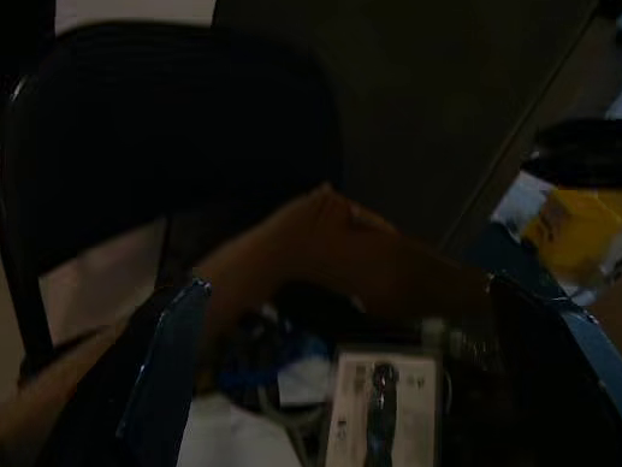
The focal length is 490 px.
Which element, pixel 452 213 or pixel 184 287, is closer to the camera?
pixel 184 287

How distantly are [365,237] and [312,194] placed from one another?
0.09 metres

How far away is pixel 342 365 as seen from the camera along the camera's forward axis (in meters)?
0.49

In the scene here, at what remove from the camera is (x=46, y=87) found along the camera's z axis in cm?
36.7

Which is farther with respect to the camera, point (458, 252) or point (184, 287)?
point (458, 252)

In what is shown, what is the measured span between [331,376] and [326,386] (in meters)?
0.01

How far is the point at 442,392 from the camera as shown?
1.493ft

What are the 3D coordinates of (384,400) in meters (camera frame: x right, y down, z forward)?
(0.069, 0.156, 0.457)

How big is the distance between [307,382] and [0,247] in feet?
0.96

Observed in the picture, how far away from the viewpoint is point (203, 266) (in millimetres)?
440

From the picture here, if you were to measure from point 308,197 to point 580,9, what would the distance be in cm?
46.2

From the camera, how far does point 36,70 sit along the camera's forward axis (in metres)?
0.36

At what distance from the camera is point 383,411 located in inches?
17.73

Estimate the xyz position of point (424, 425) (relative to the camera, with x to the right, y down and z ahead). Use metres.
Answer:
(0.102, 0.173, 0.440)

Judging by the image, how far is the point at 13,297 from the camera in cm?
38.1

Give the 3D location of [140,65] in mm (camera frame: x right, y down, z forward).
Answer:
(-154, -151, 434)

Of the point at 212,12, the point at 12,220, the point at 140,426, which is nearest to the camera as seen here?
the point at 140,426

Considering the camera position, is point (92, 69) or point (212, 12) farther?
point (212, 12)

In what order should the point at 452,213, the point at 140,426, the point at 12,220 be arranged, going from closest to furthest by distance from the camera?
the point at 140,426, the point at 12,220, the point at 452,213

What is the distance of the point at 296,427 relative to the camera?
1.464 feet

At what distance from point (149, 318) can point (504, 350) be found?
71 mm

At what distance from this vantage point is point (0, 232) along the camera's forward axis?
0.37 metres

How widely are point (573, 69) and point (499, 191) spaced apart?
216 millimetres
